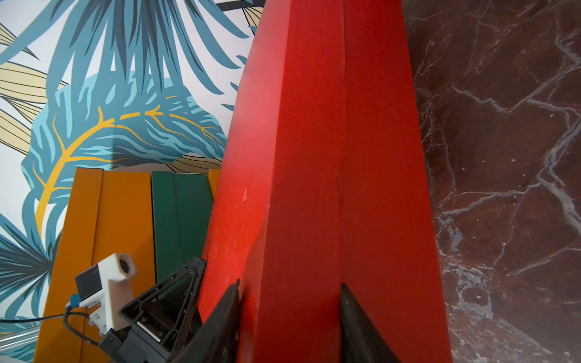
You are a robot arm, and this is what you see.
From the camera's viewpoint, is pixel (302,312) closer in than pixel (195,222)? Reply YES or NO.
YES
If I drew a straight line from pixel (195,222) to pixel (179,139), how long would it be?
22.9 cm
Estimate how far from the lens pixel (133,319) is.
19.0 cm
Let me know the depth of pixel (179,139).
53.0 cm
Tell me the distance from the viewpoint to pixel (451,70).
21.9 cm
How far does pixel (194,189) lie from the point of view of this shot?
46.5 cm
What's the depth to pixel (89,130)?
43.3 cm
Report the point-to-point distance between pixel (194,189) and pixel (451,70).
47.7 cm
